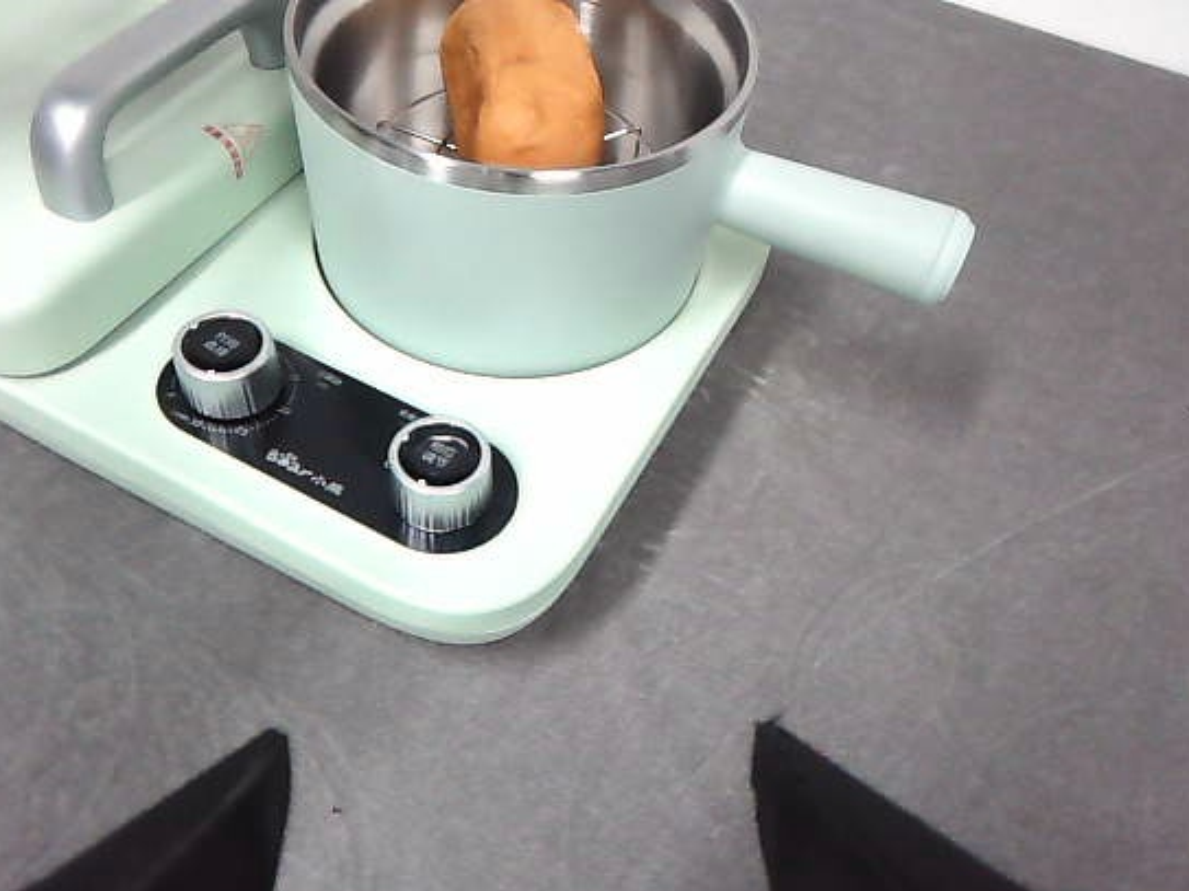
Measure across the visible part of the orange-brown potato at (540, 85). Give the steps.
True size ≈ 5.6 cm
Edge pixels: (445, 85), (601, 85)
Apparent size = 601 - 445 = 156 px
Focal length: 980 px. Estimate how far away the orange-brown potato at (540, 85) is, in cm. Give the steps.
Distance from the camera = focal length · true size / apparent size = 980 · 5.6 / 156 = 35.2 cm
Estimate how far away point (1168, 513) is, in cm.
41.1
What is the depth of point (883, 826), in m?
0.09
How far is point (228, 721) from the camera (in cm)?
33.6
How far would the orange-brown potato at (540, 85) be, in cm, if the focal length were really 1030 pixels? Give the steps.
Distance from the camera = focal length · true size / apparent size = 1030 · 5.6 / 156 = 37.0 cm
